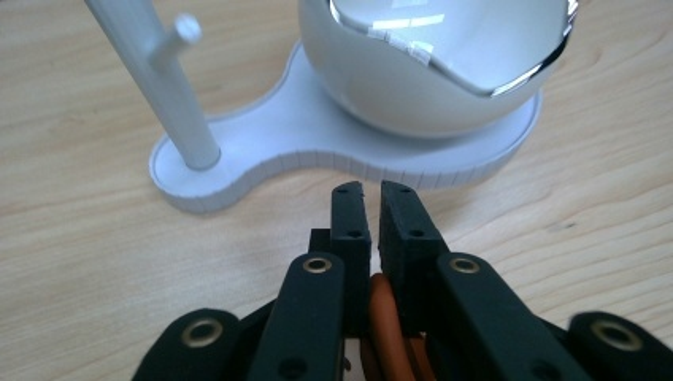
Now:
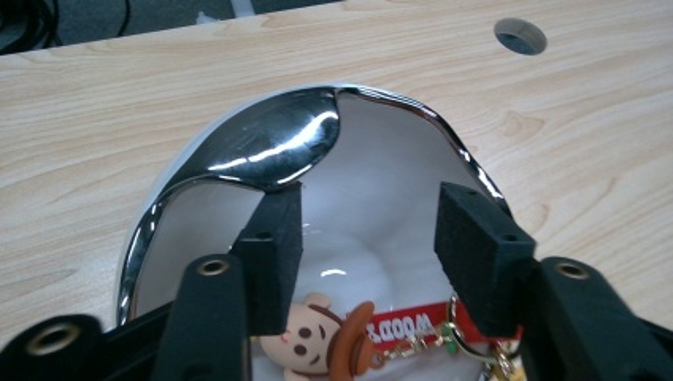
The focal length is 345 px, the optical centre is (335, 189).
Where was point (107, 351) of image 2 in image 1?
on the gripper
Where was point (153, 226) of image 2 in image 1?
moved
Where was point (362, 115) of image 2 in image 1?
out of view
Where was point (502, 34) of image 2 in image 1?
out of view
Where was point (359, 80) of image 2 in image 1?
out of view
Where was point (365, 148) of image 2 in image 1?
out of view
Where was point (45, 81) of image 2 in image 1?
out of view
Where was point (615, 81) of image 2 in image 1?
out of view
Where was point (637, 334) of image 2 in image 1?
on the gripper
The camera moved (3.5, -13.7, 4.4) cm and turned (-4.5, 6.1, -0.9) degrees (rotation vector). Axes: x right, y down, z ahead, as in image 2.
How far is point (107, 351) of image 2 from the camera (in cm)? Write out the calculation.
Same point in image 1: it moves with the camera, so can't triangulate
Estimated depth ≈ 5.8 cm
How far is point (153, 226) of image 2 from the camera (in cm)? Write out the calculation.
Same point in image 1: it moved, so can't triangulate
Estimated depth ≈ 8.9 cm
